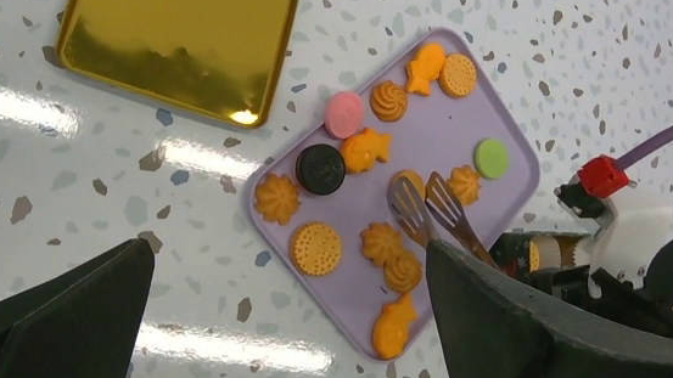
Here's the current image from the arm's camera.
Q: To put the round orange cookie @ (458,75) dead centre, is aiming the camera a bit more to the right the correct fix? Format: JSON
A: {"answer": "yes"}
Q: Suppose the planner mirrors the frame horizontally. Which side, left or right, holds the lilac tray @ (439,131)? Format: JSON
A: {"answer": "left"}
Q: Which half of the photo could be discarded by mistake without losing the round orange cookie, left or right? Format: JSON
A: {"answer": "left"}
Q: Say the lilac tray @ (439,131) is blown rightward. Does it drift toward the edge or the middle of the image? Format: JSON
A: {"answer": "the edge"}
